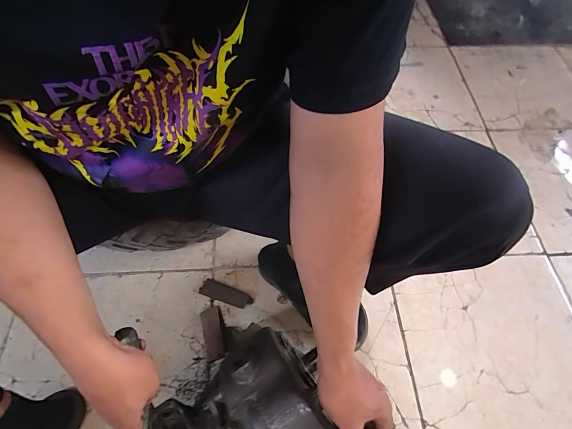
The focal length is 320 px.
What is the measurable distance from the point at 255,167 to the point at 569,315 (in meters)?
0.788

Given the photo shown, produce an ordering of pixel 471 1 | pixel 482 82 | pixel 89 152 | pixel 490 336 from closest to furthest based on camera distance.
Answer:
pixel 89 152 → pixel 490 336 → pixel 482 82 → pixel 471 1

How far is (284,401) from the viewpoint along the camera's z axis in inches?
15.88

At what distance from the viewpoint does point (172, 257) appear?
2.385 feet

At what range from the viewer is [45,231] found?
32.0cm

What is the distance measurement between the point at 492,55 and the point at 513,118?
26.7 cm

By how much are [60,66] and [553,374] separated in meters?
0.905

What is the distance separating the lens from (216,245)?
0.747 m

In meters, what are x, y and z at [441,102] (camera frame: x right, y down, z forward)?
(0.457, -0.329, 0.952)

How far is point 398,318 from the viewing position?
2.281 ft

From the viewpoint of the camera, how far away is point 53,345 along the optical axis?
312mm

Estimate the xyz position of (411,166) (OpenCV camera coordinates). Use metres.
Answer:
(0.134, -0.052, 0.345)

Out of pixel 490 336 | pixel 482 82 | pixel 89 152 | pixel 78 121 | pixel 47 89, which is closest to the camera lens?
pixel 47 89

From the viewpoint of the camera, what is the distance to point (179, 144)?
0.300 meters

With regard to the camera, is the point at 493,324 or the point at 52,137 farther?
the point at 493,324

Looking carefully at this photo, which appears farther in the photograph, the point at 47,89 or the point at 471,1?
the point at 471,1

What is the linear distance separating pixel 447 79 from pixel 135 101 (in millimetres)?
1001

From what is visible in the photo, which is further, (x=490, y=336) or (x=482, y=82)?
(x=482, y=82)

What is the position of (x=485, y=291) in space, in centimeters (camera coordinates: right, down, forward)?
(44.4, 17.2, 71.7)

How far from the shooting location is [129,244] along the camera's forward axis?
634 mm

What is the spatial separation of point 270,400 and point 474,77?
42.54 inches

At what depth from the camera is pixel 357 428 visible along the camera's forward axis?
1.264ft
